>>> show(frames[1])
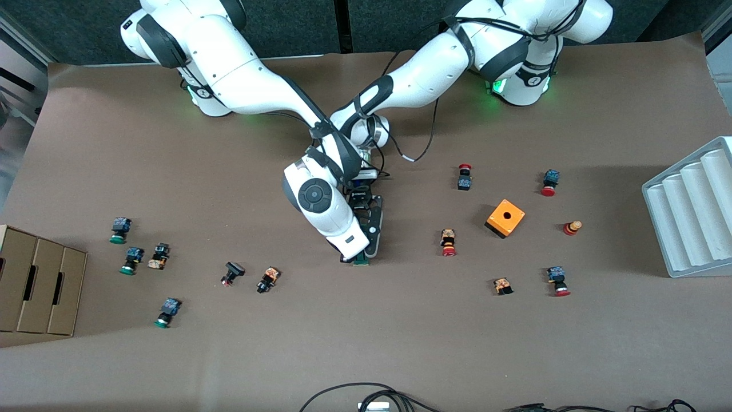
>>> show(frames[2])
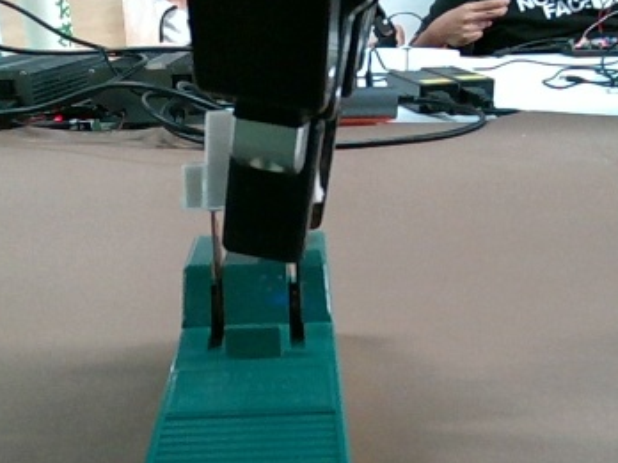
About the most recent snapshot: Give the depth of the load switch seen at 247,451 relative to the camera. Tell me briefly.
Roughly 0.143 m from the viewpoint.
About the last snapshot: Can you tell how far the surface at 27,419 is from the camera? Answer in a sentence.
It's about 0.205 m away.
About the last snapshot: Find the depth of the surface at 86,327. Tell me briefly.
Close to 0.264 m.
